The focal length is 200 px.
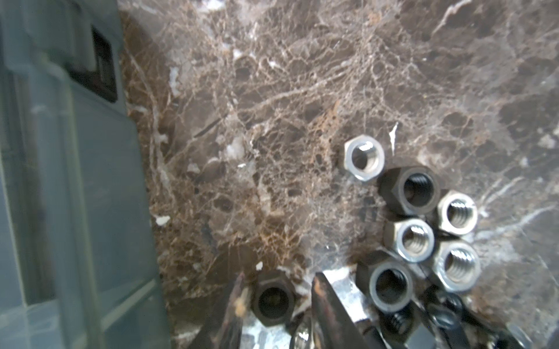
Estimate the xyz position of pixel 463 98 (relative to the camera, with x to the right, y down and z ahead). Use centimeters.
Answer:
(11.2, -4.2, 11.8)

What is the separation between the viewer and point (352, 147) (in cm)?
10.2

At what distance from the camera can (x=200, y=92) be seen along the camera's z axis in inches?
4.31

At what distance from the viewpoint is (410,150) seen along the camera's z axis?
11.4cm

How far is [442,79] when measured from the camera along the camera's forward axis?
0.12 meters

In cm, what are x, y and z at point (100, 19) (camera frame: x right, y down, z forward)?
(-7.9, -6.4, 8.7)

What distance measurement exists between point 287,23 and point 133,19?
87 millimetres

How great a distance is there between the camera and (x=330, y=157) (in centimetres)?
11.1

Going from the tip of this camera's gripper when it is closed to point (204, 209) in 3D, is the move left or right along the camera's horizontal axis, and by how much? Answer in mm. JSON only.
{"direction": "left", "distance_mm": 39}

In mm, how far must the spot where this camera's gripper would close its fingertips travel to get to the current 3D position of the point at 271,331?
30

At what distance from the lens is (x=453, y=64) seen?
0.12 meters

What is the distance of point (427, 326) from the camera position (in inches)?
3.64

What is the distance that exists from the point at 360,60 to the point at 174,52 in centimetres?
10.7

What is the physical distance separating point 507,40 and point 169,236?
22.9 cm

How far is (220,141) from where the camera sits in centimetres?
10.9

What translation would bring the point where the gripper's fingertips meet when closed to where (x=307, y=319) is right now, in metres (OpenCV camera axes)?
(0.016, 0.022, 0.009)

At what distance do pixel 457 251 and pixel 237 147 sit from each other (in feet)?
0.43

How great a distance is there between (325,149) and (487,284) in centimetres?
12.0

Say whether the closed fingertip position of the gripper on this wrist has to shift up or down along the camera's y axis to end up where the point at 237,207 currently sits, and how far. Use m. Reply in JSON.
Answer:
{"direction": "up", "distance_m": 0.033}

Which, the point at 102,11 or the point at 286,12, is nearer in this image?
the point at 102,11

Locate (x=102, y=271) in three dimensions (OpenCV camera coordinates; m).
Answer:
(-0.057, 0.030, 0.064)

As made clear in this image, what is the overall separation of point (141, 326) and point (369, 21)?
7.27 inches

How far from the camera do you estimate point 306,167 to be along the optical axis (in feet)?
0.36
